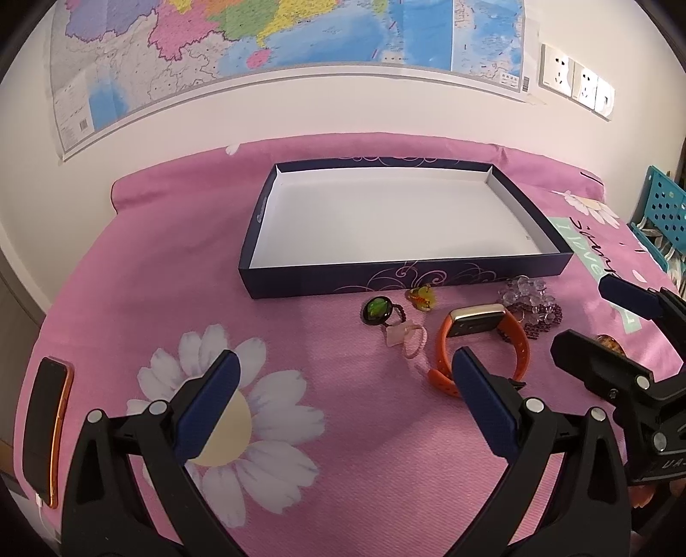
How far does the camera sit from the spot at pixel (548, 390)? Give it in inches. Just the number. 5.1
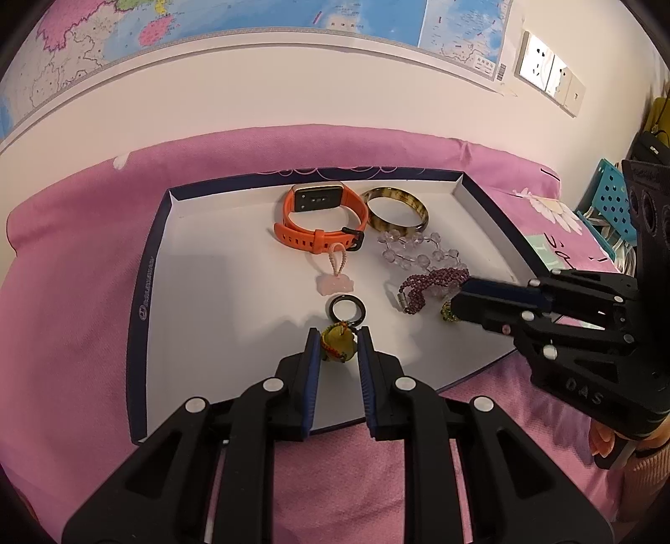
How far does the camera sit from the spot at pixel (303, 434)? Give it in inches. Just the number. 2.6
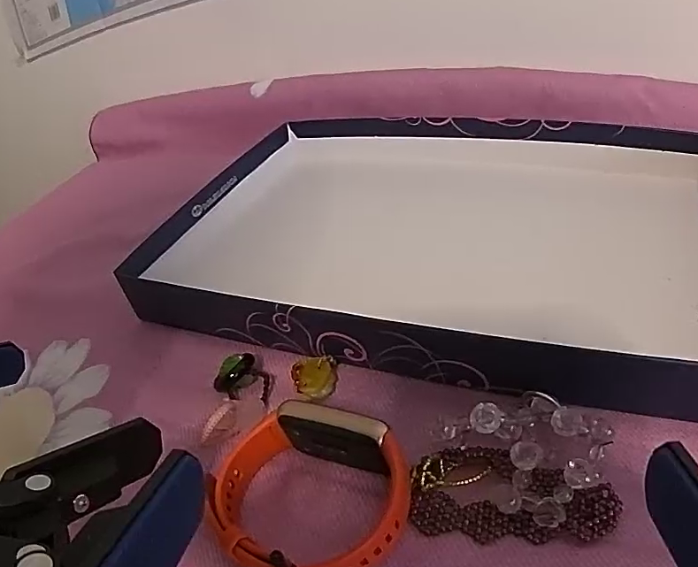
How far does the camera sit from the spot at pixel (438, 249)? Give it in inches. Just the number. 10.8
